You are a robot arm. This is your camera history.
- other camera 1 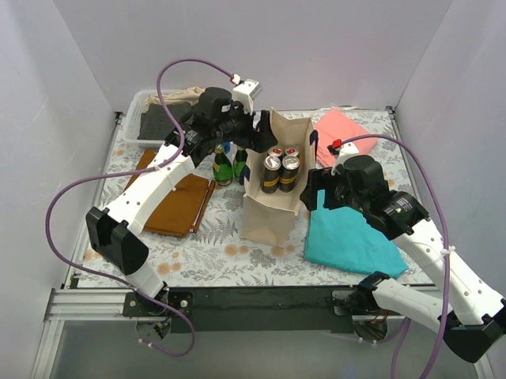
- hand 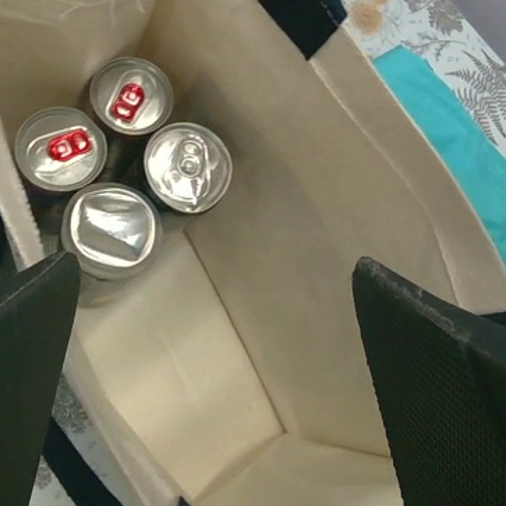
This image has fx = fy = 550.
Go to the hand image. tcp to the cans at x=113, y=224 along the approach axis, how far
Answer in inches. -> about 3.8 in
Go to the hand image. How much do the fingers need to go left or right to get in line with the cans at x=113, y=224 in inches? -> left 2.2 in
